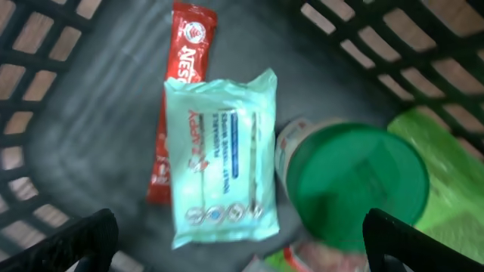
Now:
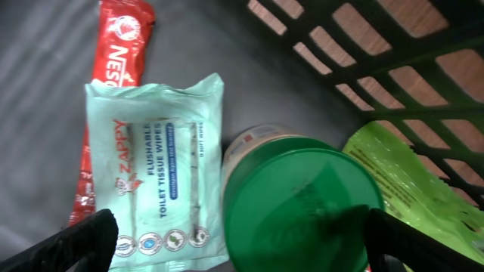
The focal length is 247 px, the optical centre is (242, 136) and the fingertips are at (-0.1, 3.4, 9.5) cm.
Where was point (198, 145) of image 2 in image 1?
[257, 131]
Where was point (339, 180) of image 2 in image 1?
[390, 155]
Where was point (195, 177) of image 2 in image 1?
[253, 158]
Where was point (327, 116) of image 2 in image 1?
[368, 104]
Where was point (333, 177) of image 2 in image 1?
[385, 152]
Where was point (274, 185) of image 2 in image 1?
[335, 160]
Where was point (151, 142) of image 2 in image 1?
[218, 129]
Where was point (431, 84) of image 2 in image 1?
[471, 72]
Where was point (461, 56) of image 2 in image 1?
out of view
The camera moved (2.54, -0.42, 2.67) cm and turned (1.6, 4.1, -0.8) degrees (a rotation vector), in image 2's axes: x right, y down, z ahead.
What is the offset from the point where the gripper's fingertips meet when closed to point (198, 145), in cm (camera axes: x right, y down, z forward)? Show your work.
Same point in image 1: (257, 131)
Lens distortion: small
Without the rotation = (257, 131) rotated by (-1.6, -4.1, 0.8) degrees = (239, 138)
Shift in x = 239 − 198 = 41 px
Pixels from centre = 239 − 242 = -3 px
Depth = (focal length × move right − pixels from centre × move ahead) / shift = (247 × 2.54 − (-3) × 2.67) / 41 = (627.38 − (-8.01)) / 41 = 635.39 / 41 = 15.5 cm
Right of the camera = (x − centre x) × depth / focal length = (198 − 242) × 15.5 / 247 = -2.8 cm
Down from the camera = (y − centre y) × depth / focal length = (145 − 136) × 15.5 / 247 = 0.6 cm
Offset = (right, down, depth) − fingertips = (-2.8, 0.6, 15.5) − (-0.1, 3.4, 9.5) = (-2.7, -2.8, 6.0) cm
Between the fingers? no
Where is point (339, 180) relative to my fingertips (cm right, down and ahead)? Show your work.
Same point in image 1: (390, 155)
Lens distortion: small
Without the rotation = (390, 155) rotated by (-1.6, -4.1, 0.8) degrees = (367, 163)
Shift in x = 367 − 339 = 28 px
Pixels from centre = 367 − 242 = 125 px
Depth = (focal length × move right − pixels from centre × move ahead) / shift = (247 × 2.54 − 125 × 2.67) / 28 = (627.38 − 333.75) / 28 = 293.63 / 28 = 10.5 cm
Right of the camera = (x − centre x) × depth / focal length = (339 − 242) × 10.5 / 247 = 4.1 cm
Down from the camera = (y − centre y) × depth / focal length = (180 − 136) × 10.5 / 247 = 1.9 cm
Offset = (right, down, depth) − fingertips = (4.1, 1.9, 10.5) − (-0.1, 3.4, 9.5) = (4.2, -1.5, 1.0) cm
Between the fingers? no
